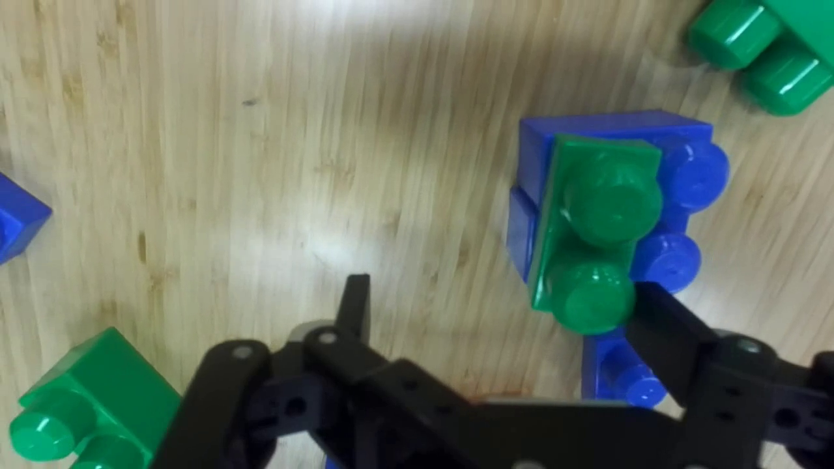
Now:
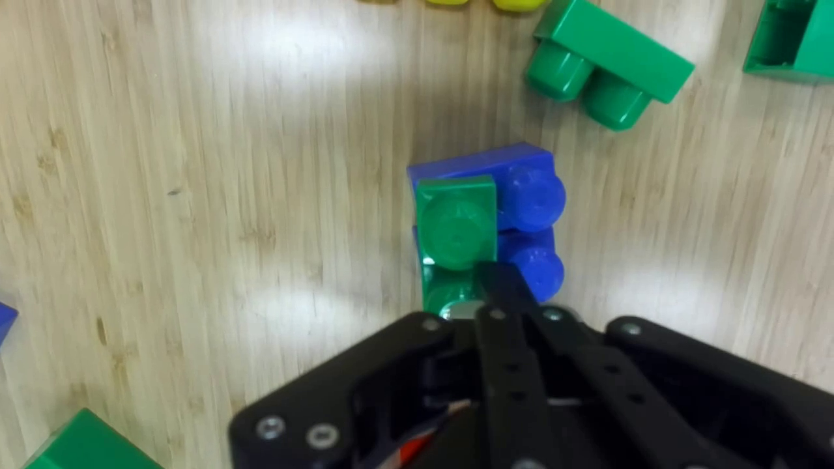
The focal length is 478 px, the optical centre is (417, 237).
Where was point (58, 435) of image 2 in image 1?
[82, 352]
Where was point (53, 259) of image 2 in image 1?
[99, 157]
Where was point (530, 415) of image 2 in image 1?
on the gripper
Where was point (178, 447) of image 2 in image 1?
hidden
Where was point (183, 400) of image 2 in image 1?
[219, 336]
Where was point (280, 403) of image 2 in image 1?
on the gripper
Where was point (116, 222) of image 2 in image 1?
[178, 126]
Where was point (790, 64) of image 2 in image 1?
out of view
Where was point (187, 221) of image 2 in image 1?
[258, 139]
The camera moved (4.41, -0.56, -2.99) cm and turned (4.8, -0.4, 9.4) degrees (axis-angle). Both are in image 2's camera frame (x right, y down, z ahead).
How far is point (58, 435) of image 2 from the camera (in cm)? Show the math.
Match in image 1: (82, 352)
Lens distortion: small
Without the rotation = (82, 352) rotated by (-4.8, 0.4, -9.4) degrees = (104, 449)
Shift in x = 104 - 58 = 46 px
Pixels from centre = 104 - 417 = -313 px
Depth = (focal length * move right - pixels from centre * move ahead) / shift = (478 * 4.41 - (-313) * (-2.99)) / 46 = (2107.98 - 935.87) / 46 = 1172.11 / 46 = 25.5 cm
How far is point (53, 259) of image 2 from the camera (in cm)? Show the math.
Match in image 1: (99, 157)
Lens distortion: small
Without the rotation = (99, 157) rotated by (-4.8, 0.4, -9.4) degrees = (100, 250)
Shift in x = 100 - 53 = 47 px
Pixels from centre = 100 - 417 = -317 px
Depth = (focal length * move right - pixels from centre * move ahead) / shift = (478 * 4.41 - (-317) * (-2.99)) / 47 = (2107.98 - 947.83) / 47 = 1160.15 / 47 = 24.7 cm
